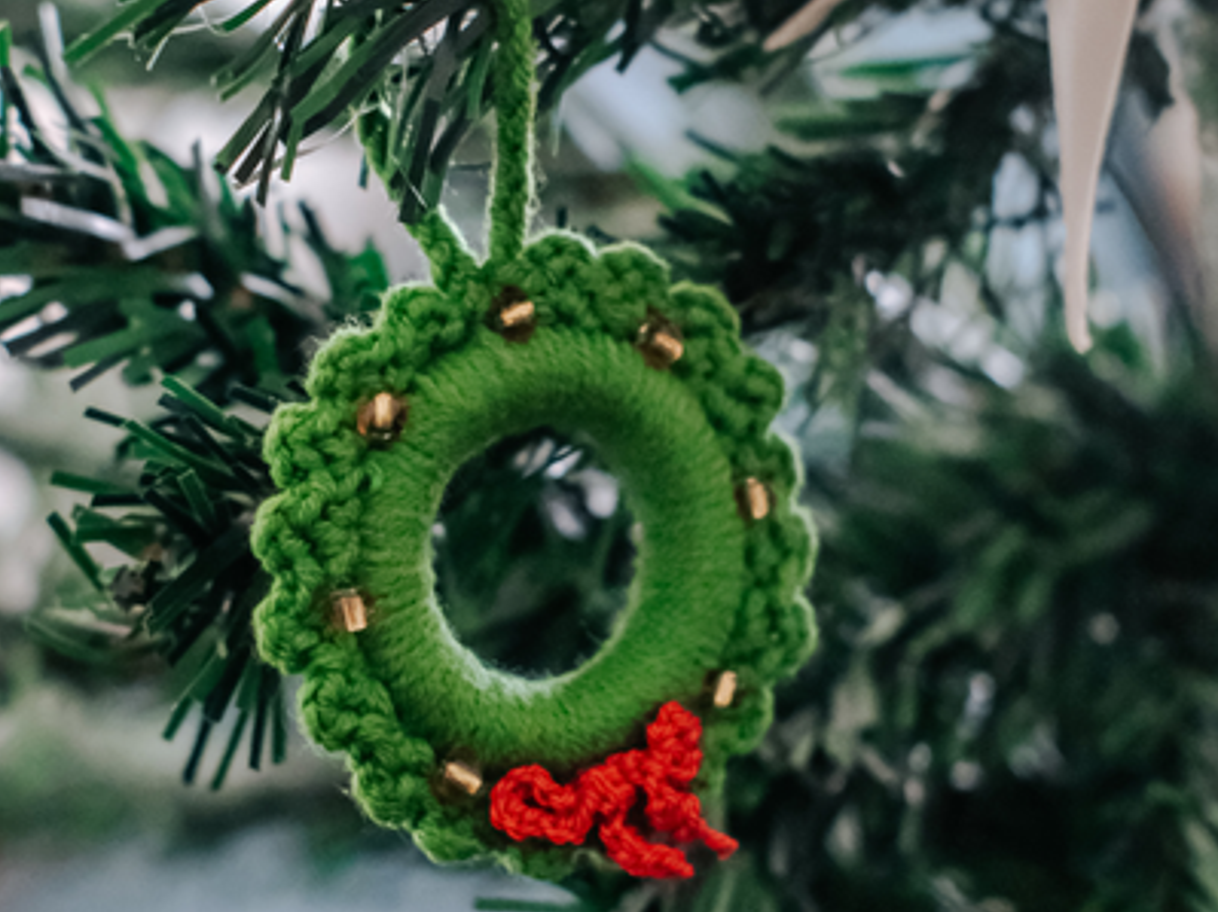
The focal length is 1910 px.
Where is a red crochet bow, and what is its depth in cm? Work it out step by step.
Pixel: (621, 800)
Edge pixels: (493, 812), (697, 797)
Apparent size = sqrt((697 - 493)**2 + (812 - 797)**2) = 205 px
Actual size ~ 2.4 cm
Depth = focal length * actual size / apparent size = 1910 * 2.4 / 205 = 22.4 cm
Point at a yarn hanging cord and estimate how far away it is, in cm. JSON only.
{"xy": [502, 102], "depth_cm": 22.0}
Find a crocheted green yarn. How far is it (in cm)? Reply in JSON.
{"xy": [474, 407], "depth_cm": 22.2}
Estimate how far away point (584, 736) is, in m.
0.226
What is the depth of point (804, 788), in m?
0.278
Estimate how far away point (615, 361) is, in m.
0.227
